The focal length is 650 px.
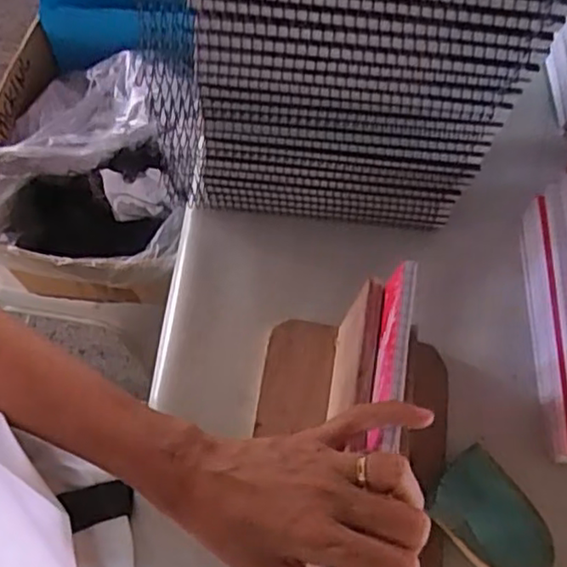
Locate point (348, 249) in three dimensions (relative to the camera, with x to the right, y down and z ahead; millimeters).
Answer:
(51, -28, 533)

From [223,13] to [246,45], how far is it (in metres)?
0.02

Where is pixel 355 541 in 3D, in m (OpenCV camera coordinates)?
(0.033, 0.120, 0.304)

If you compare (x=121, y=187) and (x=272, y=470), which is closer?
(x=272, y=470)

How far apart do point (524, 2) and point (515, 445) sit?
305mm

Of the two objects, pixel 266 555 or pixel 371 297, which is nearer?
pixel 266 555

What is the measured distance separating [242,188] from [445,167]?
6.00 inches

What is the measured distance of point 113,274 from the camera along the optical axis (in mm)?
619

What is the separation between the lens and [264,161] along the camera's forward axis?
18.64 inches

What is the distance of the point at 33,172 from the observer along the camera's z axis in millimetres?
651

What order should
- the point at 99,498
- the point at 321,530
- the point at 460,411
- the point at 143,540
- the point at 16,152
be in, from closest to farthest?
1. the point at 321,530
2. the point at 99,498
3. the point at 143,540
4. the point at 460,411
5. the point at 16,152

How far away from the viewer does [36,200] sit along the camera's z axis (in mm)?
676

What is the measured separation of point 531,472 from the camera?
0.48 metres

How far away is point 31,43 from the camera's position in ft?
2.24

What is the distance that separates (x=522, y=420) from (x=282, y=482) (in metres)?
0.24

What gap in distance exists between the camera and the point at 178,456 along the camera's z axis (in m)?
0.34

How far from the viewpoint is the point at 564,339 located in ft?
1.54

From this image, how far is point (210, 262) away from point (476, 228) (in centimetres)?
21.7

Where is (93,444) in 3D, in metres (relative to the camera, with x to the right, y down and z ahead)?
(-0.103, 0.087, 0.343)

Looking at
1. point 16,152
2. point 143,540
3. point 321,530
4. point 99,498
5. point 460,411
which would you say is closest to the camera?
point 321,530

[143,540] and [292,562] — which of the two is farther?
[143,540]

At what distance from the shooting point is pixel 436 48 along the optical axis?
1.187 feet

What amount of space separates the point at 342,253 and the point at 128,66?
32.0 centimetres
